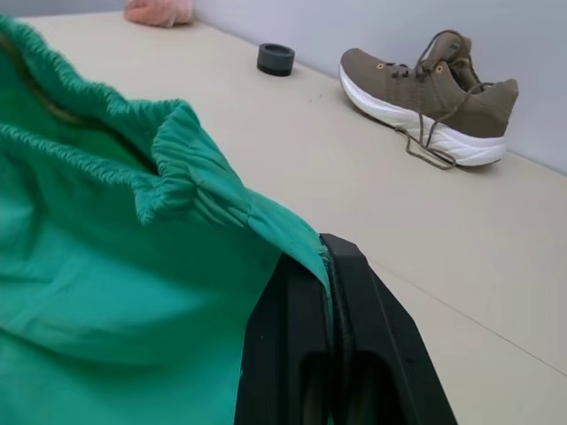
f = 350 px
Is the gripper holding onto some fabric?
Yes, the gripper is pinching the edge of the fabric.
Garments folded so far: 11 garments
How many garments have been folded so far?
So far, 11 garments have been folded.
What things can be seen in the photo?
Green fabric, a shoe, a roll of black tape, something pinkish, and a black gripper
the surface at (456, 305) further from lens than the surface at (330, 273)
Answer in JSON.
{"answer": true}
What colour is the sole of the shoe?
White
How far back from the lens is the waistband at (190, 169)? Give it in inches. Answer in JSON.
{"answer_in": 2.9}
